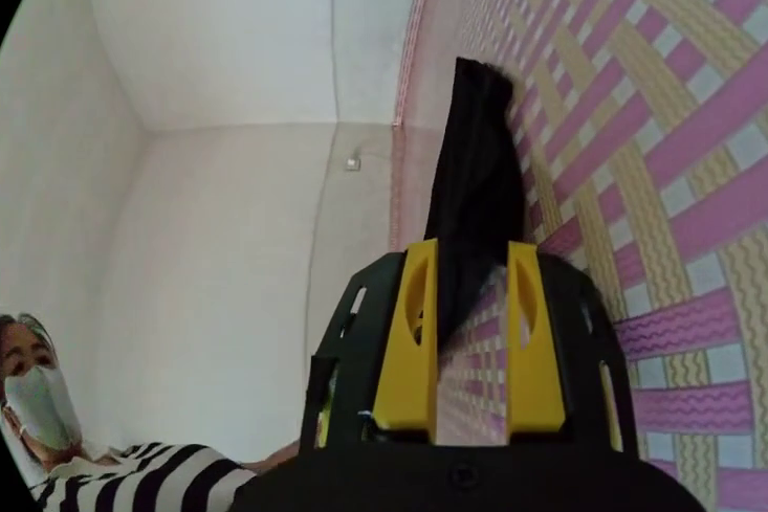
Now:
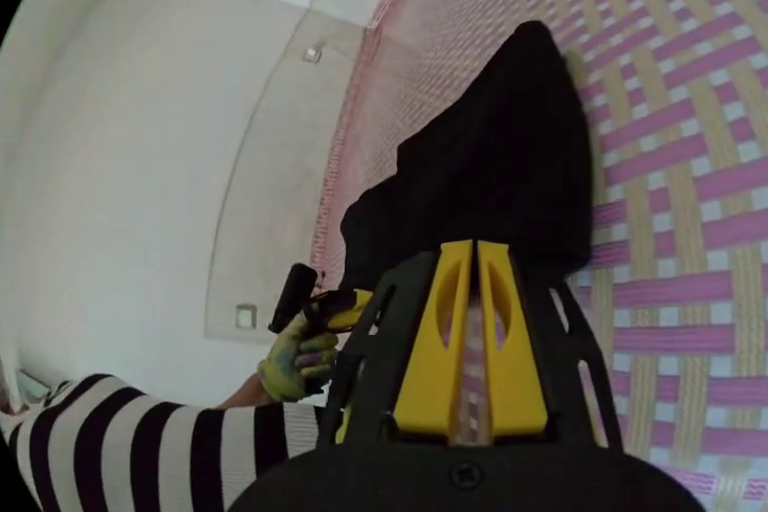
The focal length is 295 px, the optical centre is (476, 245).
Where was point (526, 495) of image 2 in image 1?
on the gripper
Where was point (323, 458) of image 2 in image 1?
on the gripper
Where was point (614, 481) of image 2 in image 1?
on the gripper
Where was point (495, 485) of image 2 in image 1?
on the gripper
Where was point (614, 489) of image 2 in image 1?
on the gripper
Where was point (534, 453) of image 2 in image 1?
on the gripper
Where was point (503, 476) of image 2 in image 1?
on the gripper
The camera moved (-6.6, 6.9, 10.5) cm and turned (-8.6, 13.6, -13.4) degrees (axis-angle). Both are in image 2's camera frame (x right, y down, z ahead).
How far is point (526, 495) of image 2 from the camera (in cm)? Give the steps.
In image 1: it moves with the camera, so can't triangulate
Depth ≈ 4.0 cm
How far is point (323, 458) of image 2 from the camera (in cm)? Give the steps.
In image 1: it moves with the camera, so can't triangulate
Depth ≈ 4.4 cm
